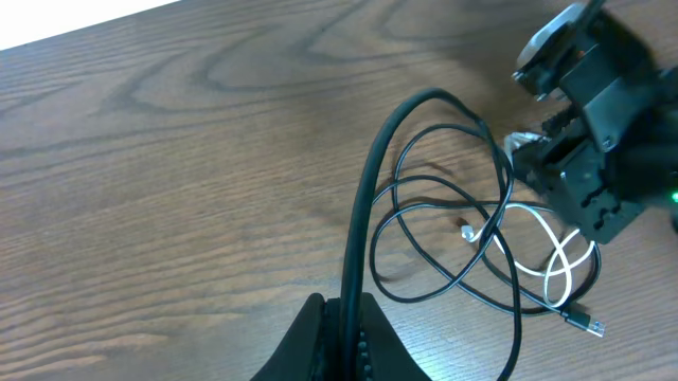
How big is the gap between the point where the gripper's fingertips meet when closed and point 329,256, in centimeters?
24.5

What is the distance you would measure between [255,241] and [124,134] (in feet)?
0.60

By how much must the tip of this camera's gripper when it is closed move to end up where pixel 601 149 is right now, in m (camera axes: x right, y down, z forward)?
(0.152, -0.058, 0.103)

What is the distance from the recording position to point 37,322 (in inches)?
13.00

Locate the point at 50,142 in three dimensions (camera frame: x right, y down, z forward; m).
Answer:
(-0.309, -0.051, 0.361)

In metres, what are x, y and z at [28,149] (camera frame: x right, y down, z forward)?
(-0.331, -0.043, 0.360)

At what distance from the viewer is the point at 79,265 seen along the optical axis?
0.34 m

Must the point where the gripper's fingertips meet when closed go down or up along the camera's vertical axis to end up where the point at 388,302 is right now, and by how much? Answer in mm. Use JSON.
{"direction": "down", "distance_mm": 74}

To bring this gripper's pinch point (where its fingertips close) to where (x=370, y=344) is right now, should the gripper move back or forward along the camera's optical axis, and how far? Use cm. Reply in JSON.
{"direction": "back", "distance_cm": 2.9}

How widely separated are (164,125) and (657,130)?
40.1 centimetres

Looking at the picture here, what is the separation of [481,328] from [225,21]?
1.373ft

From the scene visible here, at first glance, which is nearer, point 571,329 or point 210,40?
point 571,329

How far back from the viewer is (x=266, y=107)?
1.196 ft

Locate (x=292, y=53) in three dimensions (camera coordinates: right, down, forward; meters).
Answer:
(-0.053, -0.150, 0.375)

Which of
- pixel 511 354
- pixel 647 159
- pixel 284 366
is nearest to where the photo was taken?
pixel 284 366

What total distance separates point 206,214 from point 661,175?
1.139ft

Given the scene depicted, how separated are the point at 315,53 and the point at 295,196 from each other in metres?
0.16

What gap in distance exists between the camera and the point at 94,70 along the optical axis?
374mm

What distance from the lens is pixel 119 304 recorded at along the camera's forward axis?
33.2cm

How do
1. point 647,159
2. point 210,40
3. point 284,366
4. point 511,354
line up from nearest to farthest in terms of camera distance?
point 284,366, point 647,159, point 511,354, point 210,40

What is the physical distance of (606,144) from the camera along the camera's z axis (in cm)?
19.8

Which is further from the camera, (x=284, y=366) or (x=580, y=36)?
(x=580, y=36)

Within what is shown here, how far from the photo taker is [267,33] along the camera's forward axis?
379 mm

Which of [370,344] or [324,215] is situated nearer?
[370,344]

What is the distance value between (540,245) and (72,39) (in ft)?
1.79

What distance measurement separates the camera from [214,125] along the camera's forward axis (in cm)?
36.2

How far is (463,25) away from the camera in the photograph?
37.9 centimetres
